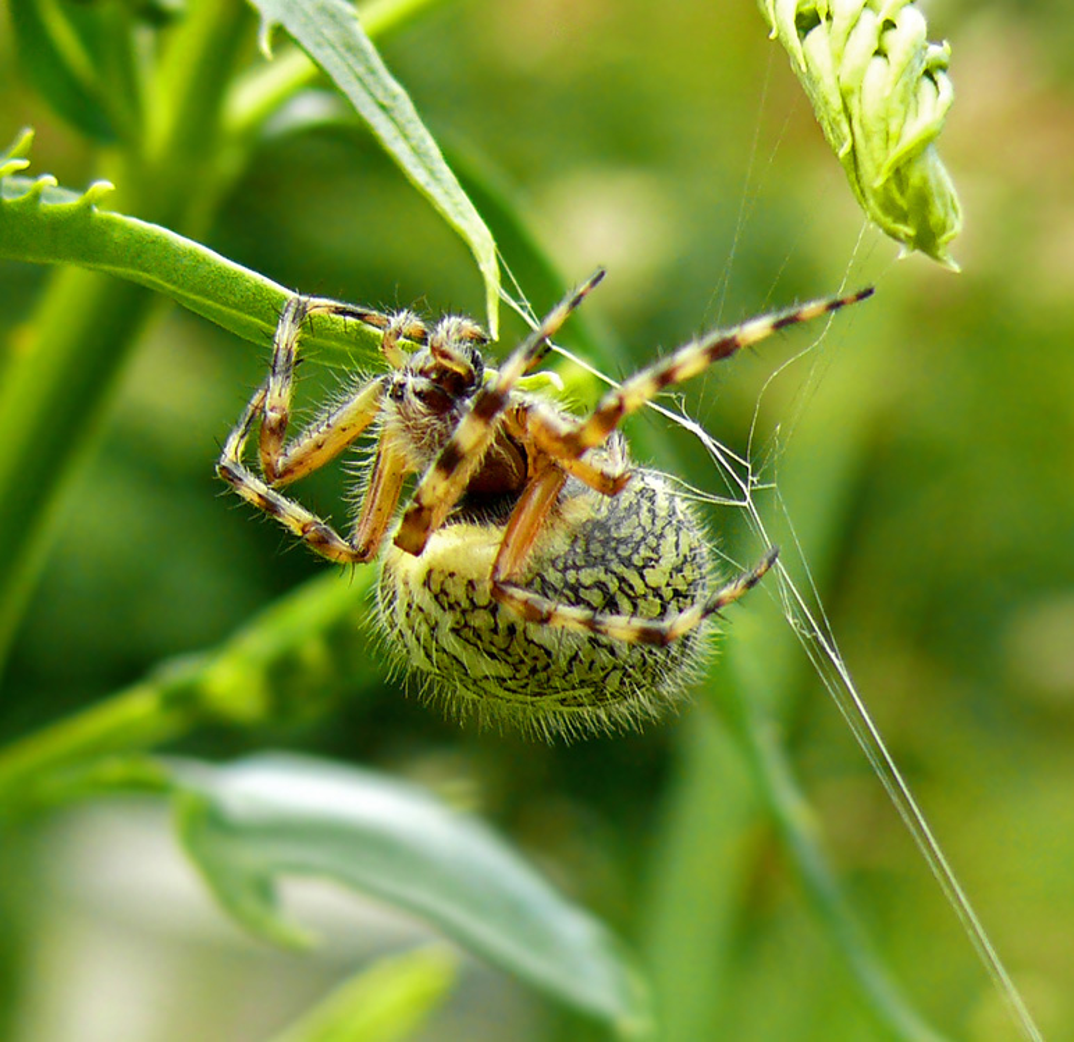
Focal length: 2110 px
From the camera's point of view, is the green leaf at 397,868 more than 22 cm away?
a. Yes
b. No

b.

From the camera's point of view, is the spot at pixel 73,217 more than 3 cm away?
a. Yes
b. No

a.

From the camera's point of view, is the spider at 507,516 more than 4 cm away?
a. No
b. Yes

b.

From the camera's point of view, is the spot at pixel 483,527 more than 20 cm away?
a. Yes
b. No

b.

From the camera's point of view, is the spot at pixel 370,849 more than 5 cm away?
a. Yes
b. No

a.

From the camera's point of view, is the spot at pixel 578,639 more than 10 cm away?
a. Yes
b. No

b.

